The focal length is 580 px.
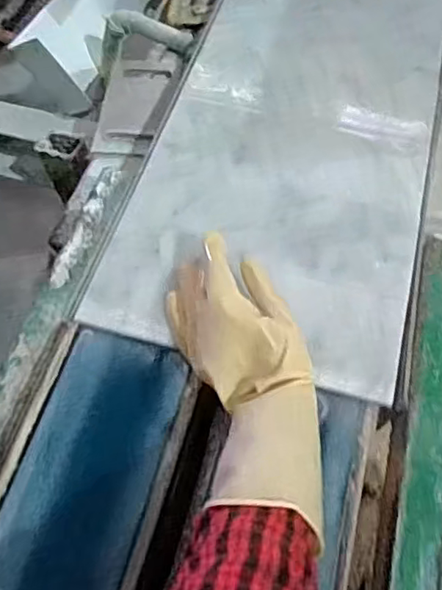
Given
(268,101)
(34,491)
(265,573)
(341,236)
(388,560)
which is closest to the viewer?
(265,573)

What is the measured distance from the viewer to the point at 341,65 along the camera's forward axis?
67.1 cm

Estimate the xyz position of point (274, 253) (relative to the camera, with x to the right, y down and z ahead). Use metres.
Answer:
(0.055, -0.043, 0.584)

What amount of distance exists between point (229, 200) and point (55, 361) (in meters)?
0.230

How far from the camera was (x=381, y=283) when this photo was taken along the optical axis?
1.851 feet

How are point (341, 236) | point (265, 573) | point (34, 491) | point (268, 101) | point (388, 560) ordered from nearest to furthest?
point (265, 573) < point (388, 560) < point (34, 491) < point (341, 236) < point (268, 101)

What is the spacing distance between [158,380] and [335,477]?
175 mm

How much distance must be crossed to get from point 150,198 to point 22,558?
33.5 cm

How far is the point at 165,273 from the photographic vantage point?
0.586m

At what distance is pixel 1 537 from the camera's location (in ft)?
1.682

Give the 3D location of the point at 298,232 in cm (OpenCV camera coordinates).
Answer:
(8.1, -6.6, 59.4)

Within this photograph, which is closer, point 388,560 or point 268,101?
point 388,560

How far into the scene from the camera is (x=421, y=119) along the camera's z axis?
0.632 metres

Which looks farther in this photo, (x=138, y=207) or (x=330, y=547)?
(x=138, y=207)

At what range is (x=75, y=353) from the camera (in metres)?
0.574

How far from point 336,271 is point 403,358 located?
0.105 meters

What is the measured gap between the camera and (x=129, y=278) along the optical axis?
591mm

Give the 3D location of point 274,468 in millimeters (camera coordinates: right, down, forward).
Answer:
(39, 116, 426)

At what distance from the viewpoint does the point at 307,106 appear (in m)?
0.653

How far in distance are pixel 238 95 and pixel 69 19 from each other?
1.116ft

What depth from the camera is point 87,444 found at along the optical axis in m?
0.537

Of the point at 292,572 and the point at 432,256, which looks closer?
the point at 292,572

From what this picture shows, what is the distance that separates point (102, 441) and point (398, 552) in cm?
25.6
